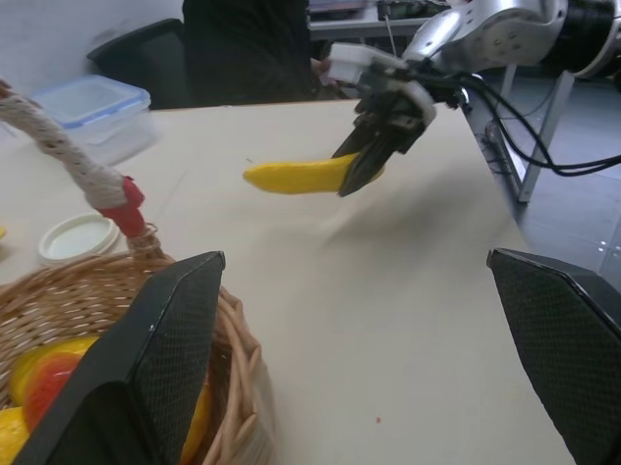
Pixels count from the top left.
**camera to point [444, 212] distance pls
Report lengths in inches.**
16.6

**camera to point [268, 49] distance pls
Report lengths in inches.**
38.2

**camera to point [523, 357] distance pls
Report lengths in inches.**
3.5

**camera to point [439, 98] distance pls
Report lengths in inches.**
13.4

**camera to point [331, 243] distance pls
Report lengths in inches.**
15.7

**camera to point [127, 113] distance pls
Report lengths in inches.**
23.4

